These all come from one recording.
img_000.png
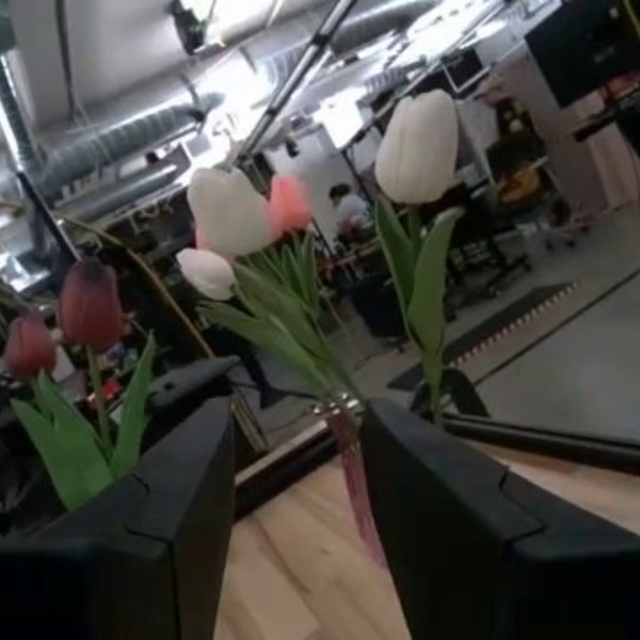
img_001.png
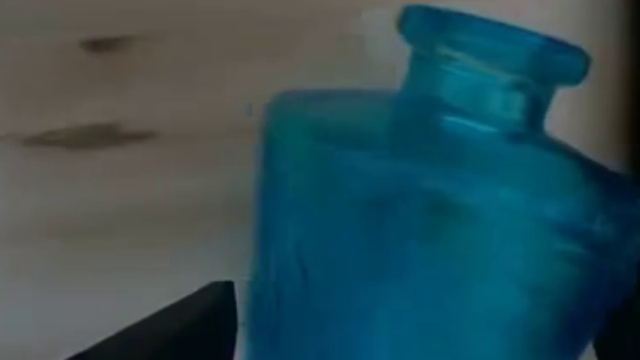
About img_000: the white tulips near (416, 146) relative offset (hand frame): right 0.06 m; up 0.04 m; forward 0.15 m
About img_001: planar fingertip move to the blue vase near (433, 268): right 0.00 m; up 0.01 m
